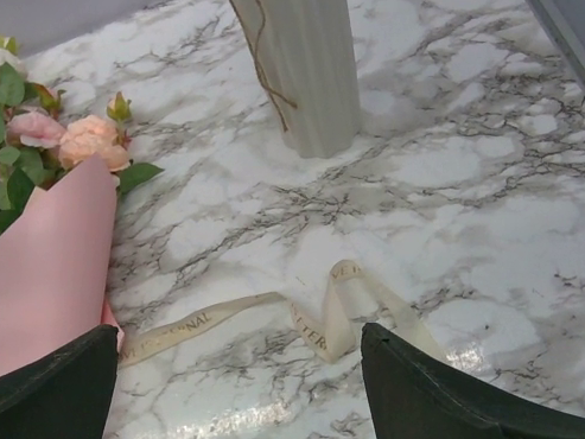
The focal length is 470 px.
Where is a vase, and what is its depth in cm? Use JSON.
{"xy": [296, 26], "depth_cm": 32.1}
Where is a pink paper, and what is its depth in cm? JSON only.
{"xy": [24, 297], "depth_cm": 41.4}
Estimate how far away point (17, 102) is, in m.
0.544
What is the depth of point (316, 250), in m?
0.434
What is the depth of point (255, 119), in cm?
50.9
